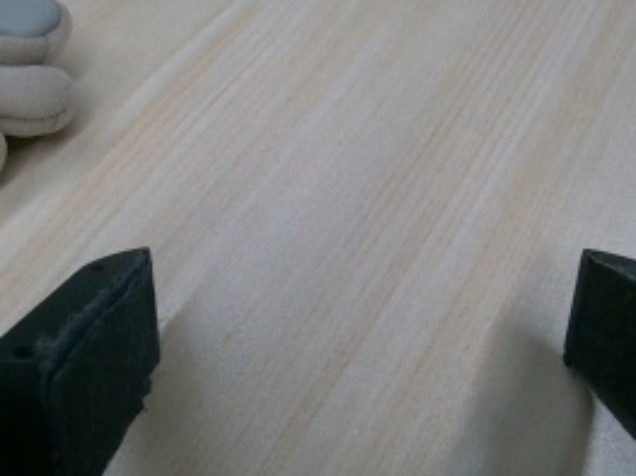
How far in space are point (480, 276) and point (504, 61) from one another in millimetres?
66

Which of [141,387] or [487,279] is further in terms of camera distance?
[487,279]

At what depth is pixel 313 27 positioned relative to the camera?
0.15 m

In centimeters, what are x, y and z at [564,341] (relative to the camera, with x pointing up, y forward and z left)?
(-2.1, 10.5, -5.0)

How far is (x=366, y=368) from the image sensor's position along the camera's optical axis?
0.336 feet

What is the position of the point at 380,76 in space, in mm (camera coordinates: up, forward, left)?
(43, 140, -17)

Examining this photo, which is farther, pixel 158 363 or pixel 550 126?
pixel 550 126

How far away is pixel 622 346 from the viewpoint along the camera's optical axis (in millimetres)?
78

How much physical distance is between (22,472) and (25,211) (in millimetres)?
74

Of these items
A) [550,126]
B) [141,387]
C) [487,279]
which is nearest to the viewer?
[141,387]

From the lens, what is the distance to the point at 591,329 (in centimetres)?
8.5

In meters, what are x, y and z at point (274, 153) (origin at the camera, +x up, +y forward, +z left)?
(0.020, 0.127, 0.011)

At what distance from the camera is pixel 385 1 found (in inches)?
6.10

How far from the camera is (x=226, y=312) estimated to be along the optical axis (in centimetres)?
10.8

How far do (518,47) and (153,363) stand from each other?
12.5 centimetres

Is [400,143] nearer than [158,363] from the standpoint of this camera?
No

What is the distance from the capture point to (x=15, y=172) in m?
0.12

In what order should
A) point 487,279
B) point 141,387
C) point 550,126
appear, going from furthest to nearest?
1. point 550,126
2. point 487,279
3. point 141,387

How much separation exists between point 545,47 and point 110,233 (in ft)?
0.41

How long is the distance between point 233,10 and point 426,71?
0.192ft

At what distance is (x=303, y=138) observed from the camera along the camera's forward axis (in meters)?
0.13

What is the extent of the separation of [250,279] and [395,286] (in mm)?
31

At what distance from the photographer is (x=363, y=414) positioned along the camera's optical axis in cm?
9.8
